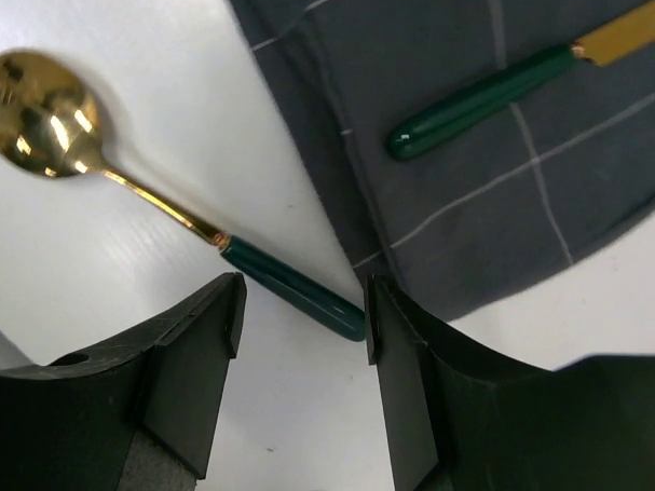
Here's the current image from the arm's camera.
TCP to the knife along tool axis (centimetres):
8.6
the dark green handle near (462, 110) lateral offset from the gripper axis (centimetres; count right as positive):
6.1
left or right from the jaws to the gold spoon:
left
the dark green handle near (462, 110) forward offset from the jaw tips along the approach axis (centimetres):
6.0
